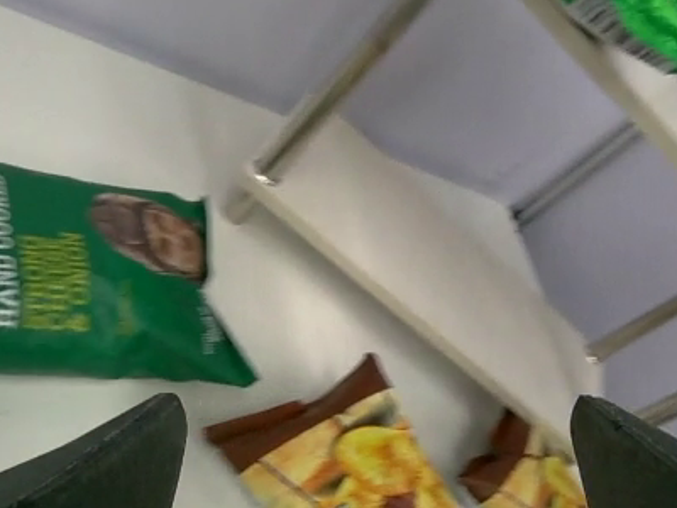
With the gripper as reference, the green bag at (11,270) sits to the left.
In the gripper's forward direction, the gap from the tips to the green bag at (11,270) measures 20.8 centimeters.
